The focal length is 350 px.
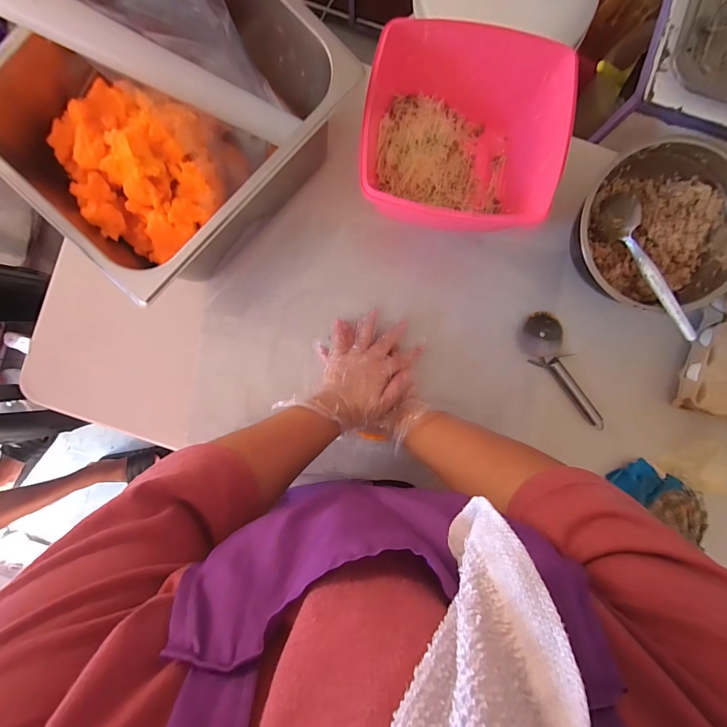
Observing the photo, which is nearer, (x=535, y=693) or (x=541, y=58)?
(x=535, y=693)

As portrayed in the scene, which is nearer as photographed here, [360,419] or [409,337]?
[360,419]

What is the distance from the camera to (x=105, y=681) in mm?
129

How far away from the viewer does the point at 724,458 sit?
0.450 m

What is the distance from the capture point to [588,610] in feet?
0.542

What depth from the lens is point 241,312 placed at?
0.487 meters

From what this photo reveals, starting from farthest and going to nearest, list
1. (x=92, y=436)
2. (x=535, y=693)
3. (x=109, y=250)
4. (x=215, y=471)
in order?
1. (x=92, y=436)
2. (x=109, y=250)
3. (x=215, y=471)
4. (x=535, y=693)

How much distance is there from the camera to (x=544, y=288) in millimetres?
488

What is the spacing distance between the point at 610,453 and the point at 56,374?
2.568ft

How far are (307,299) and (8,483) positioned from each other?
1.393 metres

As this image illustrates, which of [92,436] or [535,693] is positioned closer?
[535,693]

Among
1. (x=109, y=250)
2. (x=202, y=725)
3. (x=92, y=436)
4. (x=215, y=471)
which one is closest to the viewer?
(x=202, y=725)

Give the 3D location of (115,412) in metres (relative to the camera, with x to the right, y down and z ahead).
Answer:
(-0.352, 0.070, 0.492)

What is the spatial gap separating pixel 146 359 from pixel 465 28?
0.552 m

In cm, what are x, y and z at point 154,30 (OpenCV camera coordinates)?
(-20.3, -32.4, 33.7)

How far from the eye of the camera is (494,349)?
495 mm

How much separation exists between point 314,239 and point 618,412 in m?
0.496

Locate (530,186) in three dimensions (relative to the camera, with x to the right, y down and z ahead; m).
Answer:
(0.200, -0.213, 0.420)

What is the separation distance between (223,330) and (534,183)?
1.430 ft

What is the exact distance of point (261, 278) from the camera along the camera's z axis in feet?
1.595

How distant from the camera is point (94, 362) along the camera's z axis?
48.3cm

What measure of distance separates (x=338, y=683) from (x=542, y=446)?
43.7 cm

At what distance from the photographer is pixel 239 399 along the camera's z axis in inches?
19.36
